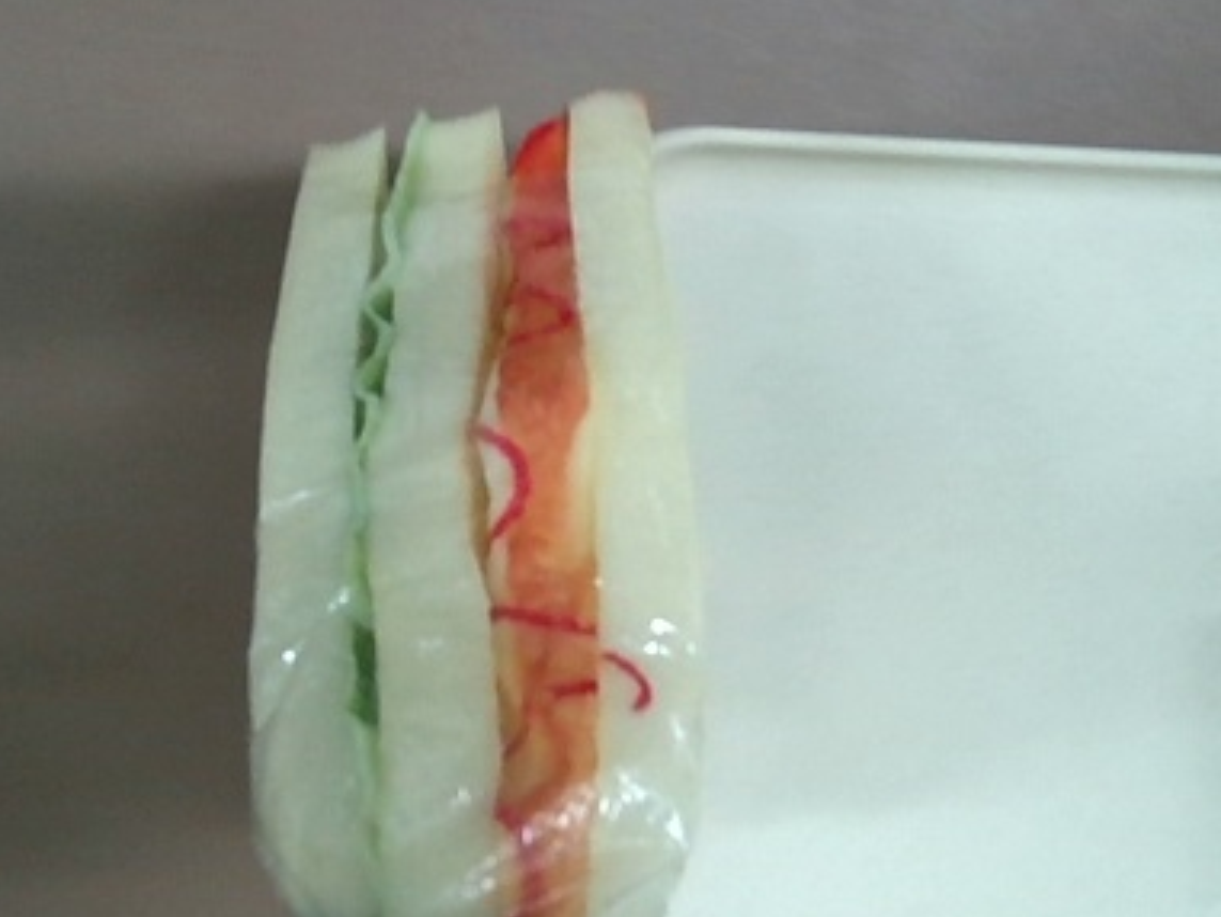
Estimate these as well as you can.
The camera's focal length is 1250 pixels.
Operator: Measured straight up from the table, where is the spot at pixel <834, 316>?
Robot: 0 millimeters
